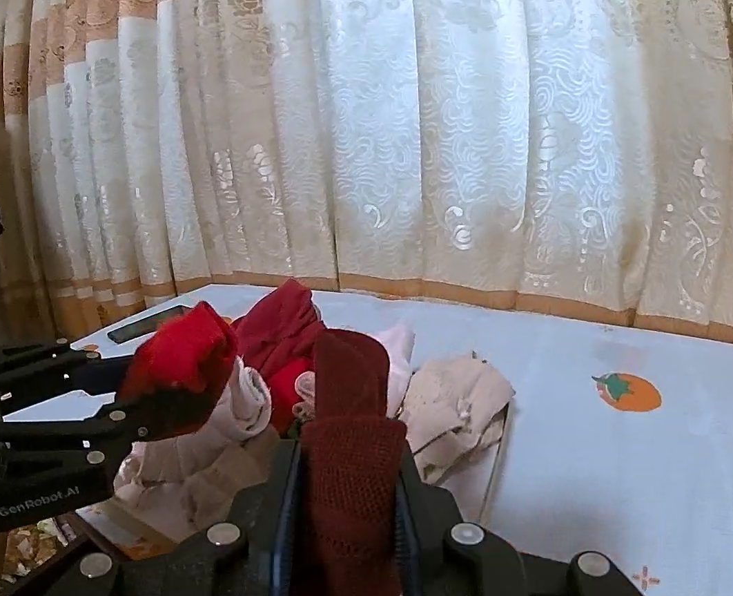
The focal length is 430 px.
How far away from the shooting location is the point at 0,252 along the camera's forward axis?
1166mm

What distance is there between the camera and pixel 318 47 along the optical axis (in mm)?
608

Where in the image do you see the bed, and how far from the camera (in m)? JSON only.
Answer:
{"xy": [680, 476], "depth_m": 0.249}

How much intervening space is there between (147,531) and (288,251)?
620 mm

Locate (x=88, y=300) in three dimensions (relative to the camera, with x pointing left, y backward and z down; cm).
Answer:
(86.1, -111.9, -1.2)

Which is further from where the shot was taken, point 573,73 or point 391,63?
point 391,63

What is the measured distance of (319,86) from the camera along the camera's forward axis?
0.63 m

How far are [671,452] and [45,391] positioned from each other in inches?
17.73

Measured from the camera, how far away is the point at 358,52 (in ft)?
1.90

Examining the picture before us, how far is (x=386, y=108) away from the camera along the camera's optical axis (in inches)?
23.56

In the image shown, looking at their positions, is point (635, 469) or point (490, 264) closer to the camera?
point (635, 469)

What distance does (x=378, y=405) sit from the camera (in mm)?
117

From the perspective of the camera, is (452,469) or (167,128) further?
(167,128)

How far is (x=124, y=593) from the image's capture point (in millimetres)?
52

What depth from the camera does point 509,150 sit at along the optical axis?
0.55 m

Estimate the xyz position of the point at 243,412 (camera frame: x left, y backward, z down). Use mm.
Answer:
(86, -279, 79)

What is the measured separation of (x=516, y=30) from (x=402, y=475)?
0.60 metres
